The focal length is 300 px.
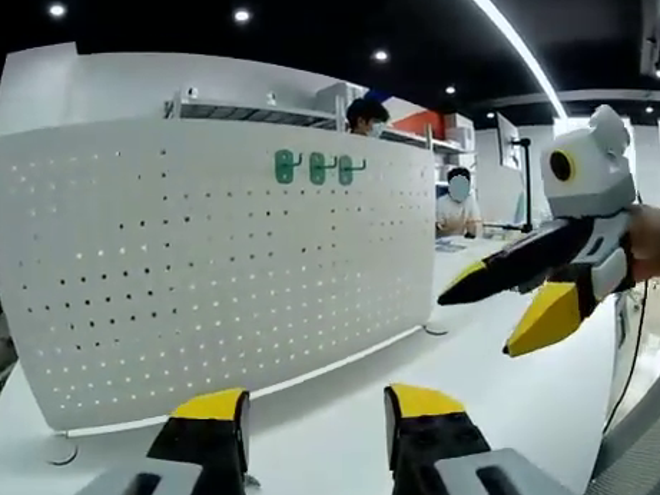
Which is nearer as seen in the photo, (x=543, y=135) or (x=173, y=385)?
(x=173, y=385)

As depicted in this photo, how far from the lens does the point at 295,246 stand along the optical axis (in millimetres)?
403

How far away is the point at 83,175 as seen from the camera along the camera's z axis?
9.07 inches

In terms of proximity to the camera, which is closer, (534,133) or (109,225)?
(109,225)

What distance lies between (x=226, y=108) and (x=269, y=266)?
2193 millimetres

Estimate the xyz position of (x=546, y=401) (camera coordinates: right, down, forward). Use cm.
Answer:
(31.7, 21.9, 31.2)

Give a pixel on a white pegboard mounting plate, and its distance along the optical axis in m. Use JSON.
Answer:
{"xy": [211, 263], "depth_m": 0.335}

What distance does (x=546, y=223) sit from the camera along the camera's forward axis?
20.6 cm

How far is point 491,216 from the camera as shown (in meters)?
4.946

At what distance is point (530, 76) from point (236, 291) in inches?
196.45

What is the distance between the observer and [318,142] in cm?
40.4

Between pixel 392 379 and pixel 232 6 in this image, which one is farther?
pixel 232 6

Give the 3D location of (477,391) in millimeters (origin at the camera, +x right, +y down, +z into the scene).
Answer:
(221, 211, 374)

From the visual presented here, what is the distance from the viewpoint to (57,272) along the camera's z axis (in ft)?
0.728

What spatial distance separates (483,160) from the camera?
506.2 cm

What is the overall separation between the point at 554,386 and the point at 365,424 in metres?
0.306

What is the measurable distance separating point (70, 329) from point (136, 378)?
0.328ft

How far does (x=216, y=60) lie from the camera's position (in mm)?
2453
